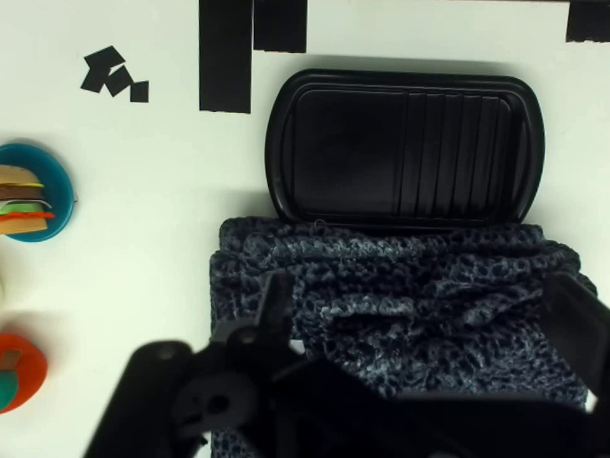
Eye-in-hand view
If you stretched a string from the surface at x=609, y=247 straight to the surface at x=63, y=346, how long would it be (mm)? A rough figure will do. 601 millimetres
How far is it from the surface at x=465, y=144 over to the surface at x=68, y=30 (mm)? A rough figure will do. 401 millimetres
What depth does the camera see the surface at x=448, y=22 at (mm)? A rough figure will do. 435 millimetres
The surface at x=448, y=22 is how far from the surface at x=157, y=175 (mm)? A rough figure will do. 324 millimetres
